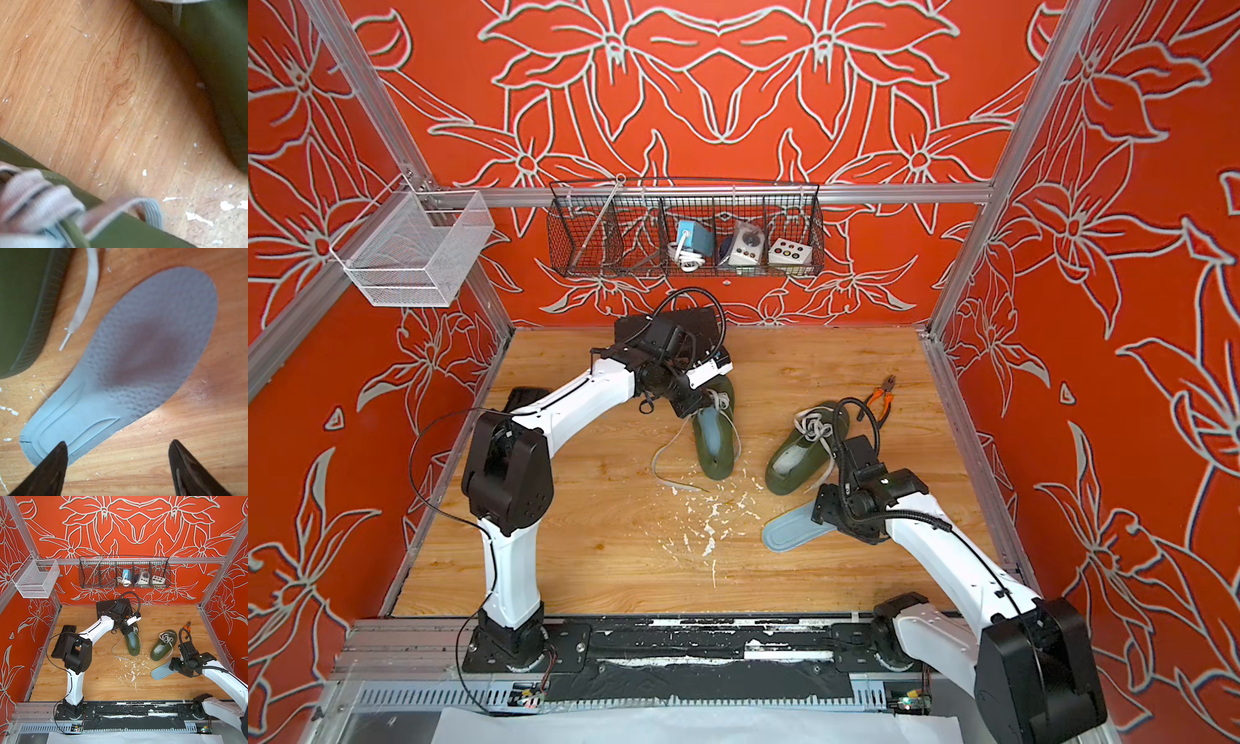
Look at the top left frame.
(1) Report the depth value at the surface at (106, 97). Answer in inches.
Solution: ~9.4 in
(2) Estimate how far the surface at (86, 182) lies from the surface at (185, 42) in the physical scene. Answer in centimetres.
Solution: ~12.9 cm
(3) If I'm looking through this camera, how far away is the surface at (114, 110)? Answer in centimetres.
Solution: ~23.7 cm
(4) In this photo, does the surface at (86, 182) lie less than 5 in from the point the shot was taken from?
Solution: No
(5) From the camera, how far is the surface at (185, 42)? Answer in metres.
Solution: ~0.244 m
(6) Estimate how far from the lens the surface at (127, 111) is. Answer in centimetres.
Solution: ~24.0 cm
